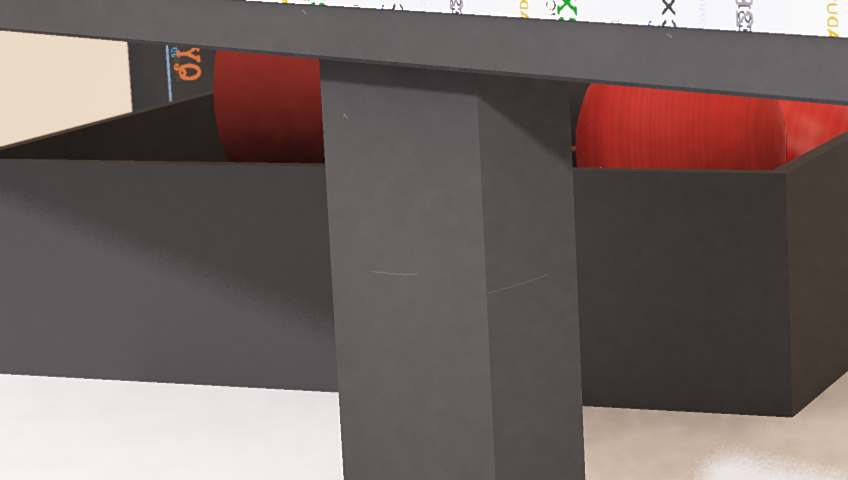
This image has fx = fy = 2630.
Measured from the camera, the spot at (469, 471) is 22.1 inches away.
A straight line from the spot at (179, 216) to the spot at (451, 314) would be 13.0 inches long.
The camera is separated from the spot at (355, 122) by 22.6 inches.
